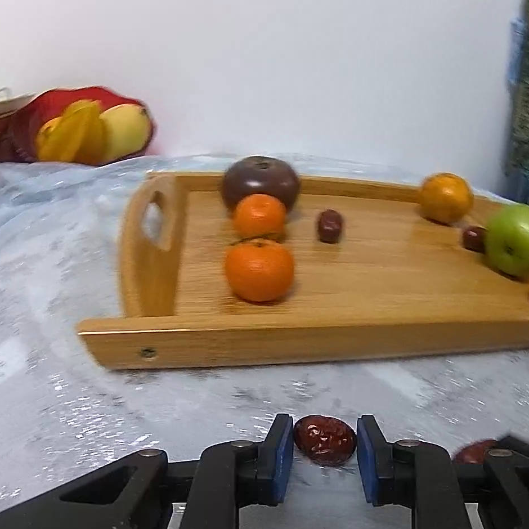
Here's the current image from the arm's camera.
**If only the right half of the picture were blacked out, would the green apple be mostly blacked out too? Format: JSON**
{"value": "yes"}

**If a sheet were pulled sideways across the picture so it covered the tangerine near [259, 269] before the green apple, which side would it come from, right or left? Format: JSON**
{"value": "left"}

**After exchanging the two side halves of this picture, would the right half contain the part of the tray near [400, 290]? Format: JSON**
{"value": "no"}

**Scanning this image left to right, as in English, would you reach the tray near [400, 290] before or after the centre? Format: JSON**
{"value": "after"}

